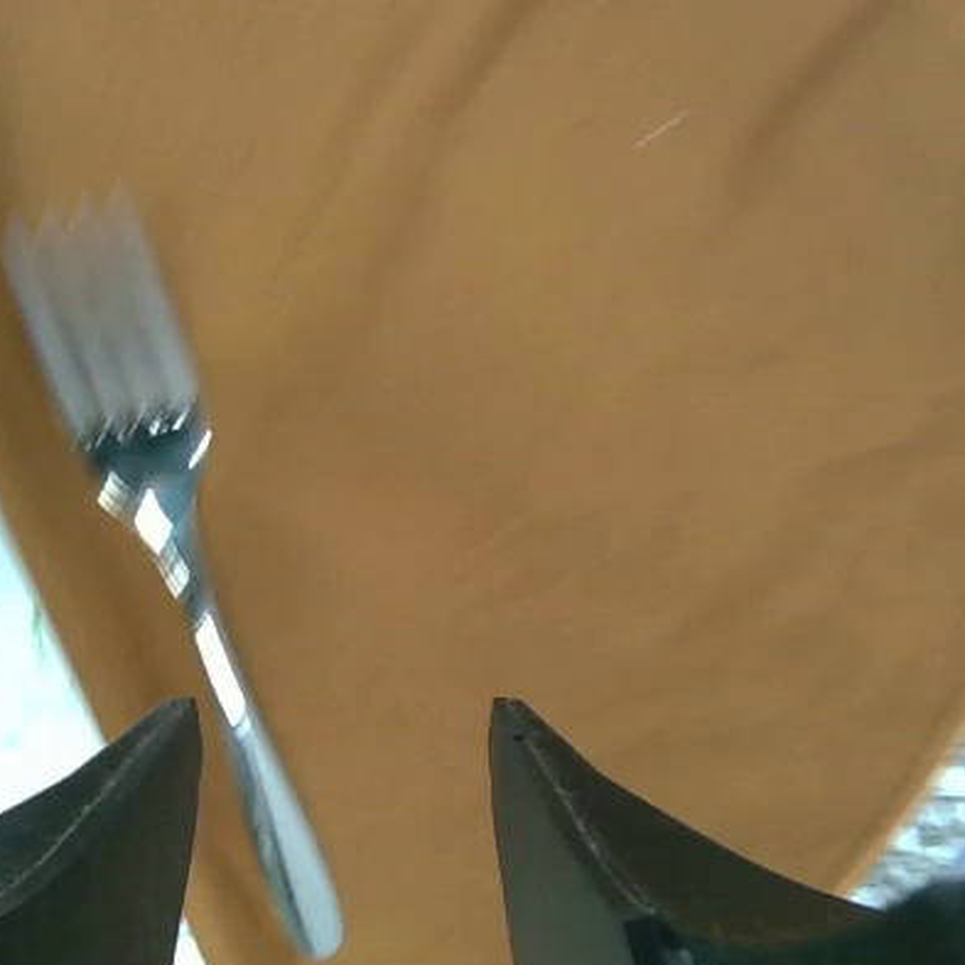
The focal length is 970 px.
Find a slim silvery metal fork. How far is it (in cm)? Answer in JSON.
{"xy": [106, 330], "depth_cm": 19.7}
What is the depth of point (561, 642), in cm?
24.9
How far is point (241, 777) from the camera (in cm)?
23.8
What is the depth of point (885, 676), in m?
0.279
